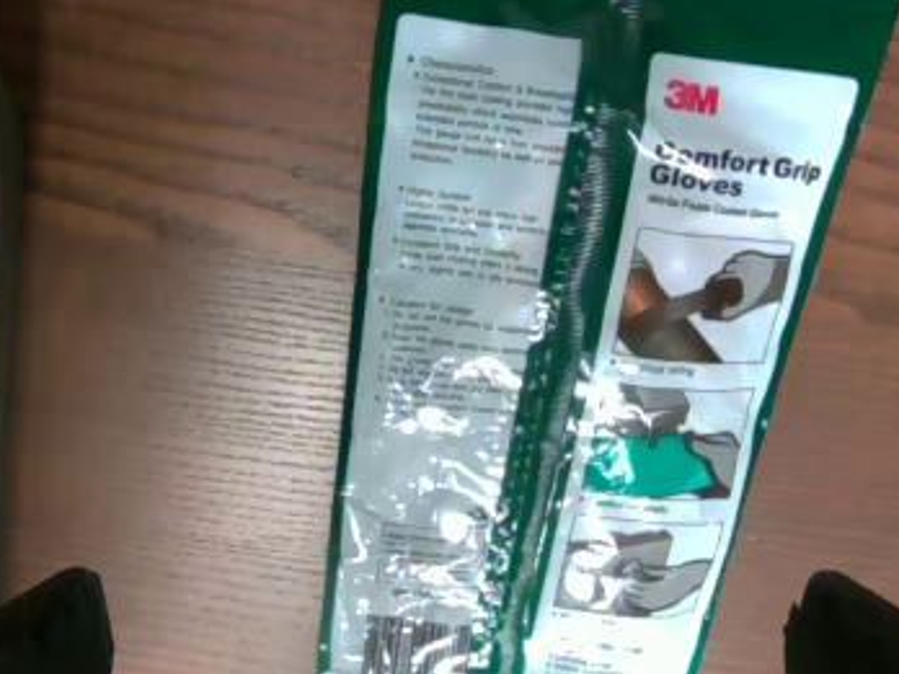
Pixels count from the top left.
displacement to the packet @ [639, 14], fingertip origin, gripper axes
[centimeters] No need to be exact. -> 5 cm to the right, 5 cm up and 17 cm forward
